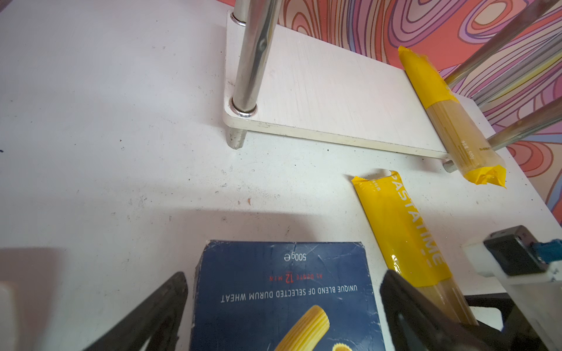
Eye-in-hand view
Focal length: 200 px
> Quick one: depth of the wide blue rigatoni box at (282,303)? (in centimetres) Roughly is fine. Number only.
14
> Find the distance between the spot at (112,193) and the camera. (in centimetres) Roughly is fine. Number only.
19
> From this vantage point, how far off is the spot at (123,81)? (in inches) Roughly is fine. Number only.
10
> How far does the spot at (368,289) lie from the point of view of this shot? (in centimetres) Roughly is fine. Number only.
16
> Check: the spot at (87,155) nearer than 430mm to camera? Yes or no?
yes
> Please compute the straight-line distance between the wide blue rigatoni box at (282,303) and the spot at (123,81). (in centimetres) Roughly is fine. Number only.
30
